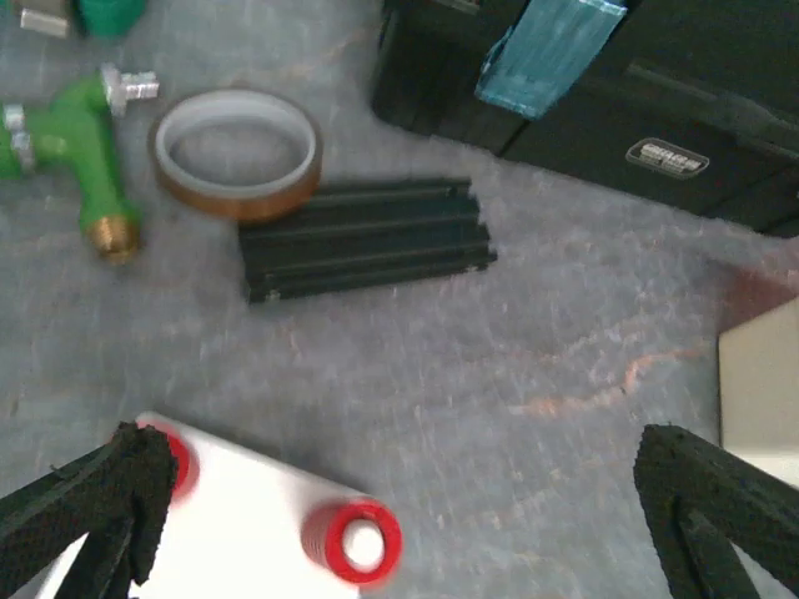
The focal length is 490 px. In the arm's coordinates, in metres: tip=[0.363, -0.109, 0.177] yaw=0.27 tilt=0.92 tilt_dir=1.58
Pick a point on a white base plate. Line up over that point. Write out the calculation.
White base plate: at (231, 543)
Spot straight below the gripper: (312, 503)
Gap right in the picture ≈ -0.033 m
Gap up in the picture ≈ -0.017 m
Picture right, in the arm's axes = (cos(yaw), sin(yaw)) = (cos(0.27), sin(0.27)) = (0.964, 0.267)
Picture up, in the arm's axes = (-sin(yaw), cos(yaw)) = (-0.267, 0.964)
Move = gap right × picture right + gap up × picture up = -0.033 × (0.964, 0.267) + (-0.017) × (-0.267, 0.964) = (-0.027, -0.025) m
Goal = tip + move = (0.363, -0.109) + (-0.027, -0.025) = (0.336, -0.134) m
Length of the move = √((-0.027)² + (-0.025)²) = 0.037 m
Lined up before moving (within 0.02 m)? 0.037 ≥ 0.02, so no
